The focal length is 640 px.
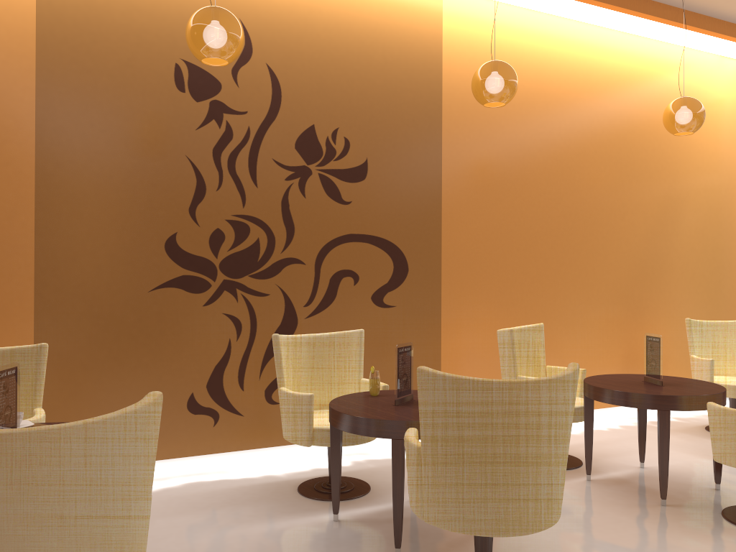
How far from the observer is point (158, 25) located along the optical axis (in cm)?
445

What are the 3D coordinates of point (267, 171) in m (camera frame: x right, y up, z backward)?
(-0.76, 0.79, -4.79)

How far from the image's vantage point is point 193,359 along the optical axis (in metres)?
4.55

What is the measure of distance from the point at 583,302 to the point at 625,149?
164 cm

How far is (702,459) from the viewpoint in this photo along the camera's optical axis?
16.0ft

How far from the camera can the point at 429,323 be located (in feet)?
17.8

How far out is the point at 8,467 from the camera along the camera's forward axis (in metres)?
1.64

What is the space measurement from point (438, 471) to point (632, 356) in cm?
458

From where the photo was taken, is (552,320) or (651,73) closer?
(552,320)

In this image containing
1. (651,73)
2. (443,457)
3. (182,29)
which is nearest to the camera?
(443,457)

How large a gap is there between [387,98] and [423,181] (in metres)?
0.74

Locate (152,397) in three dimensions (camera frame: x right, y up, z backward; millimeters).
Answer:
(-665, -374, -1970)

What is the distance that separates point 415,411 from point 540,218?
126 inches

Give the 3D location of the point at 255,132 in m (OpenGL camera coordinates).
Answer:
(-0.84, 1.07, -4.75)

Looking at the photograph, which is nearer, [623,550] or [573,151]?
[623,550]

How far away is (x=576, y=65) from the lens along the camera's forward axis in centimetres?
615

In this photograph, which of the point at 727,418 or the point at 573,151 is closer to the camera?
the point at 727,418

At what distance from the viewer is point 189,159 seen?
4.54 meters

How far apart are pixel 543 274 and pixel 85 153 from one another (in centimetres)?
401

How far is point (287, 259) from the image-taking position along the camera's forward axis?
15.9 ft

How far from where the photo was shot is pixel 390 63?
5256 mm

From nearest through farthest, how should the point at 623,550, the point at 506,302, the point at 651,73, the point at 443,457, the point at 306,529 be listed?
the point at 443,457
the point at 623,550
the point at 306,529
the point at 506,302
the point at 651,73

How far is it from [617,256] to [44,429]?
582cm
